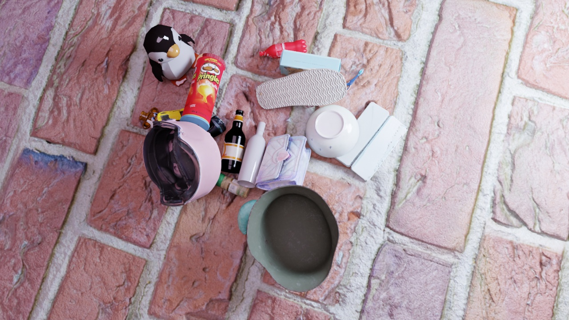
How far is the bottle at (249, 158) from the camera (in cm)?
115.2
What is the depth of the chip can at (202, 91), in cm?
115.6
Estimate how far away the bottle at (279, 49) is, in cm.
121.6
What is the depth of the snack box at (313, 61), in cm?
118.6
